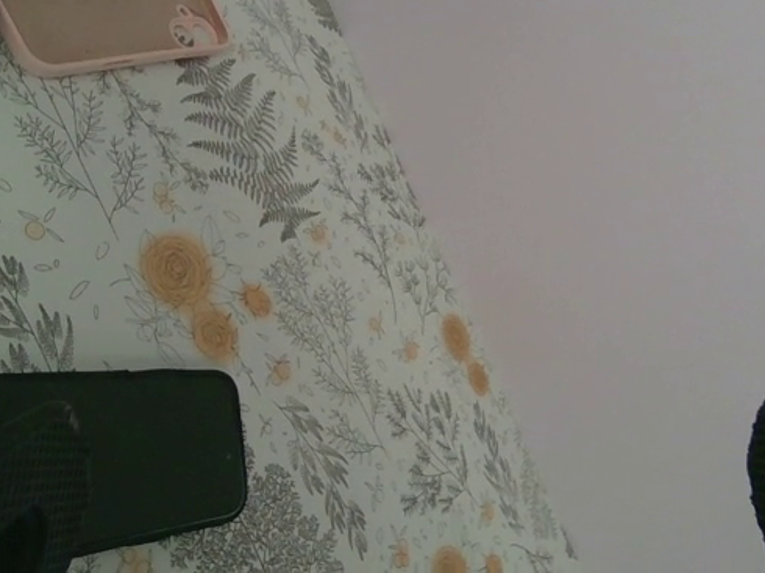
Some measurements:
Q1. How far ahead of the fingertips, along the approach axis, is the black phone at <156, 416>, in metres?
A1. around 0.172 m

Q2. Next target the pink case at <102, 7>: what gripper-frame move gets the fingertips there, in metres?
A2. 0.192 m to the left, 0.008 m up and 0.328 m forward

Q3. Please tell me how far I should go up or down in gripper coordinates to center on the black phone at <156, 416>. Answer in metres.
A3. 0.158 m down

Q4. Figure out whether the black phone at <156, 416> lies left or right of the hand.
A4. left

